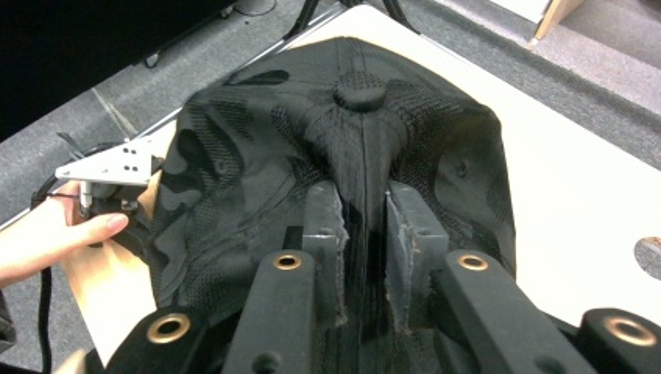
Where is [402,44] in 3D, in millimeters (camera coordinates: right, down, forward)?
(118, -231, 547)

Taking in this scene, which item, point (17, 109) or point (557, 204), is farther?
point (17, 109)

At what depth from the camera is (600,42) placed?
1.31 meters

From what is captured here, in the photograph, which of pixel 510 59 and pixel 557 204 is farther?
pixel 510 59

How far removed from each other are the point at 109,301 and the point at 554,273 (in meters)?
0.50

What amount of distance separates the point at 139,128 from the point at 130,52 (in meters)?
0.34

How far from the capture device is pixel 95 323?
38.1cm

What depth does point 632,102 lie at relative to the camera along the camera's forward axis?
116.5cm

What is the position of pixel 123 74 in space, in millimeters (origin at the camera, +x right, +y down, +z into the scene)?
(-922, -505, 1506)

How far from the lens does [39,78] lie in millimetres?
1233

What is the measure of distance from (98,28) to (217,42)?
466 mm

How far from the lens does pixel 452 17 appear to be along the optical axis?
1461 millimetres

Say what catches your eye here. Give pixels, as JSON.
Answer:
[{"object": "cap", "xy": [351, 133]}]

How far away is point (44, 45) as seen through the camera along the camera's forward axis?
117.3 cm

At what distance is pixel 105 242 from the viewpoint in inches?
16.76

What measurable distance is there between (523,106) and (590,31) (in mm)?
1275

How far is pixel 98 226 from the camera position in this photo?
1.061ft

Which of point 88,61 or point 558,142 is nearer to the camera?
point 558,142
